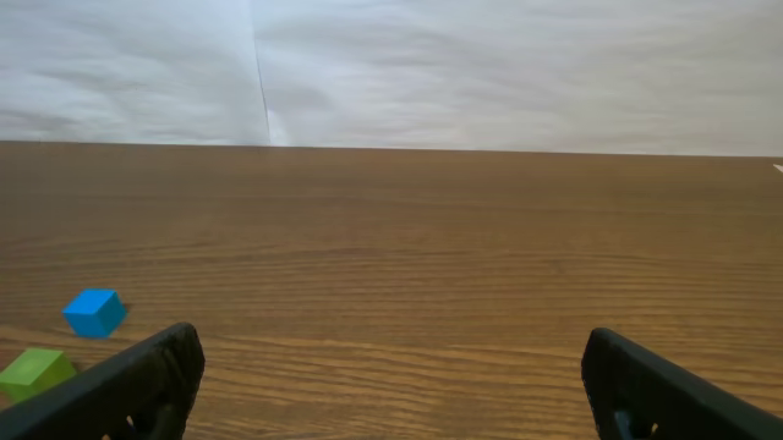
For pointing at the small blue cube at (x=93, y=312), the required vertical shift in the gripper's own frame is down.
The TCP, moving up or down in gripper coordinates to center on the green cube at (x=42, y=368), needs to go 133 millimeters down.
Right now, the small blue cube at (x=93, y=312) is 311 millimeters from the gripper tips.
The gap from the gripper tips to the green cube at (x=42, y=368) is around 287 millimeters.
